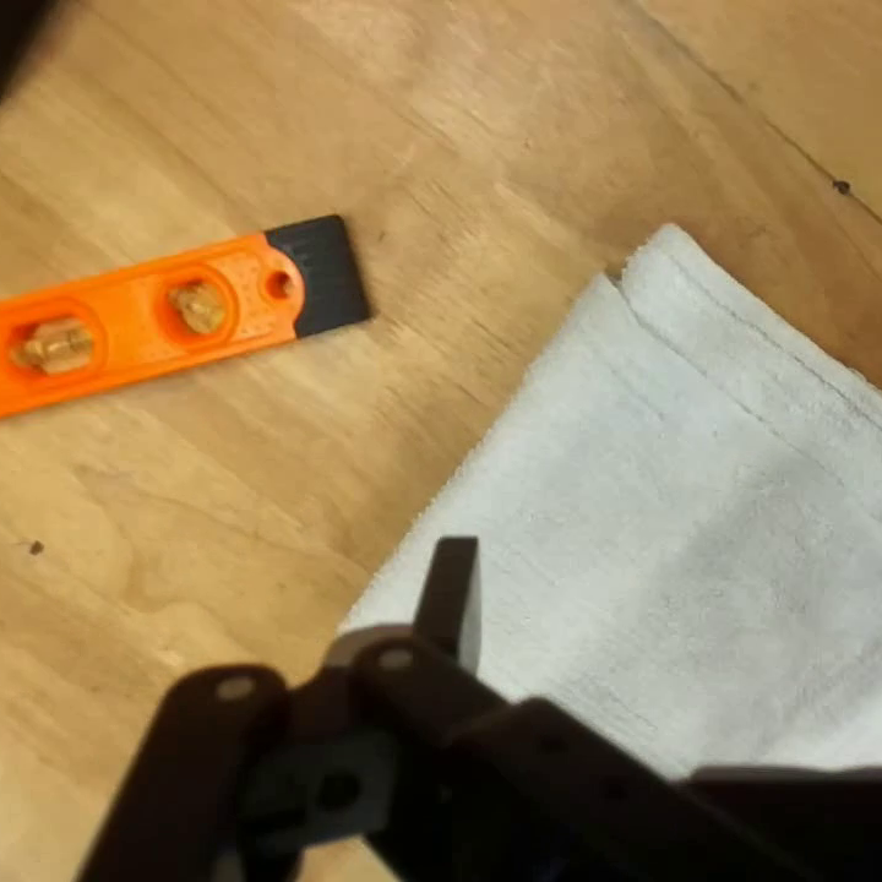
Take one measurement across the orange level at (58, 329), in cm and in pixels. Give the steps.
Physical span ≈ 3.9 cm
Opposite edges: (48, 289), (76, 396)
Span in the image = √((76 − 48)² + (396 − 289)²) = 111 px
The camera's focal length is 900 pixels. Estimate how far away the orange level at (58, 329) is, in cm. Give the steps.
Distance from the camera = focal length × physical span / span in the image = 900 × 3.9 / 111 = 31.6 cm
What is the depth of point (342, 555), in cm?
35.7
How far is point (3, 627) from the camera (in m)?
0.365
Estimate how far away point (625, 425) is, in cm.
34.2
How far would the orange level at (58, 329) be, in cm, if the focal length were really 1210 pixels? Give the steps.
Distance from the camera = focal length × physical span / span in the image = 1210 × 3.9 / 111 = 42.5 cm
